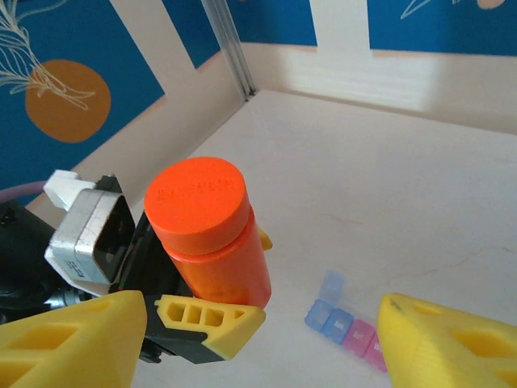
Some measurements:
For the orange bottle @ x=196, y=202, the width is 48 mm.
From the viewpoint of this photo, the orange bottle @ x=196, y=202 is 151 mm away.
